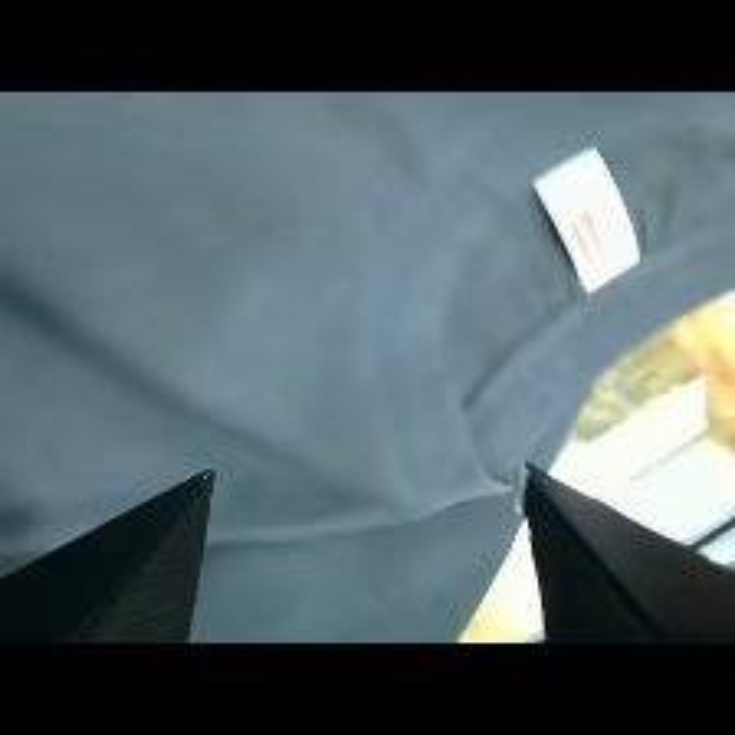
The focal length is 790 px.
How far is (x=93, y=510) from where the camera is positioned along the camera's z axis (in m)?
0.24

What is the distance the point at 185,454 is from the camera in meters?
0.24

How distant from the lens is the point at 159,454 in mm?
236

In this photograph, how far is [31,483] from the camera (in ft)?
0.76
